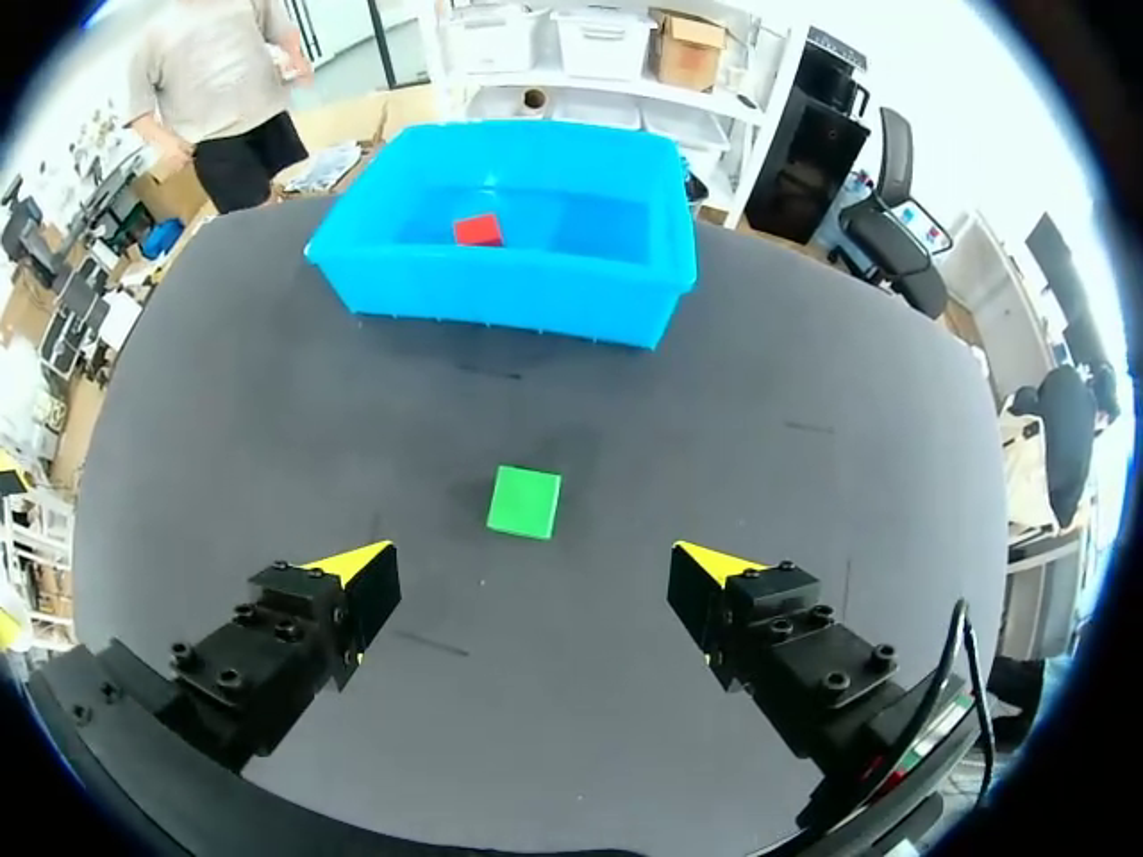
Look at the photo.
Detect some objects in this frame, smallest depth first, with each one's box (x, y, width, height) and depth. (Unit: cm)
green cube: [488, 466, 73, 73], 16.6 cm
red cube: [454, 212, 50, 34], 22.7 cm
blue plastic bin: [305, 120, 392, 228], 26.5 cm
white storage box: [641, 100, 89, 84], 100.5 cm
white storage box: [552, 89, 89, 41], 103.7 cm
white storage box: [466, 87, 88, 33], 106.7 cm

